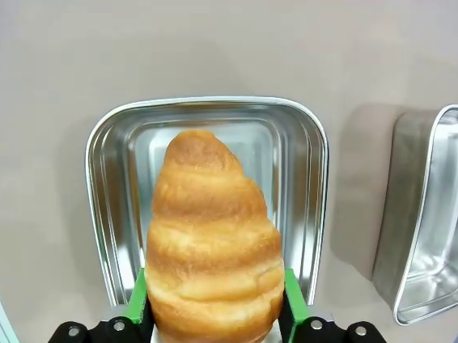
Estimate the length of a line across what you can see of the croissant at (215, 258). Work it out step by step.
True span ≈ 5.6 cm
Edges: (146, 258), (282, 258)
Apparent span = 282 - 146 = 136 px
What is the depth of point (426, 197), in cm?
23.1
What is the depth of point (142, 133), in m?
0.187
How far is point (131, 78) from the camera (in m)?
0.182
